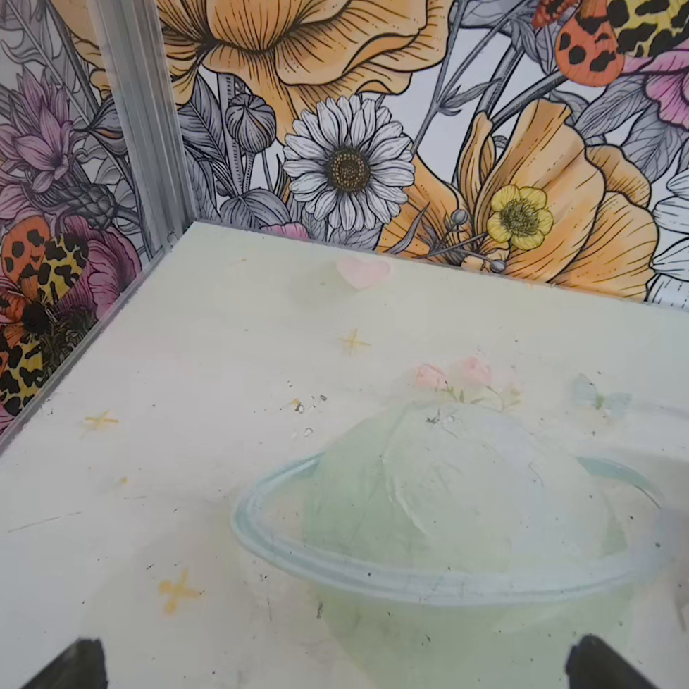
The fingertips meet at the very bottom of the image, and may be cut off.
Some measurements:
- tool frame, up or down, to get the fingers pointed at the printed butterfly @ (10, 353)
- down
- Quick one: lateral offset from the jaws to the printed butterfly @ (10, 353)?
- 252 mm to the left
